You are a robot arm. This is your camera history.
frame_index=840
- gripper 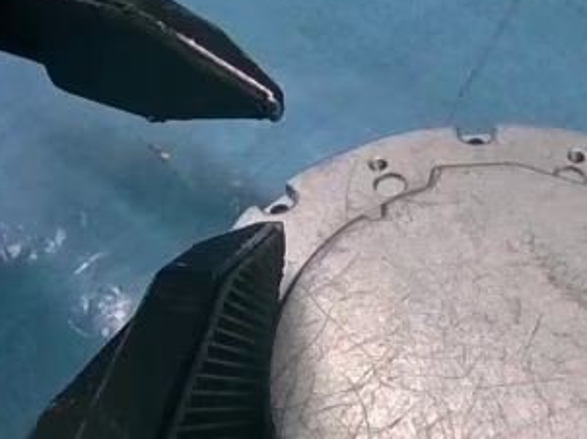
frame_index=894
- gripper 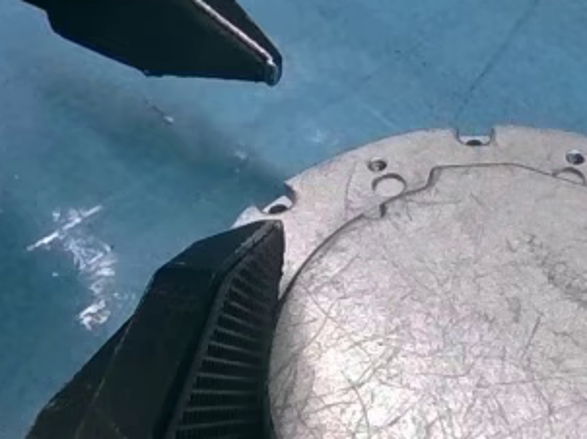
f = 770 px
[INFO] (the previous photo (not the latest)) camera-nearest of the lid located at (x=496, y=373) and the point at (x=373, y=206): the lid located at (x=496, y=373)
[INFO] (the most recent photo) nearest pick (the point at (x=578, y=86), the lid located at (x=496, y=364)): the lid located at (x=496, y=364)
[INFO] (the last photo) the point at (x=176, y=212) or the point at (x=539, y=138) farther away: the point at (x=176, y=212)
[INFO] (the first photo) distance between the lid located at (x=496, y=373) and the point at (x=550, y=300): 0.013 meters
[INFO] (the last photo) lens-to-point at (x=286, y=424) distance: 0.090 meters
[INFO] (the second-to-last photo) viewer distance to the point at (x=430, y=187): 0.111 meters
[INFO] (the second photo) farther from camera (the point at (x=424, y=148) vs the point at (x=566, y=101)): the point at (x=566, y=101)
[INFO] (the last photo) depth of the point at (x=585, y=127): 0.165 meters
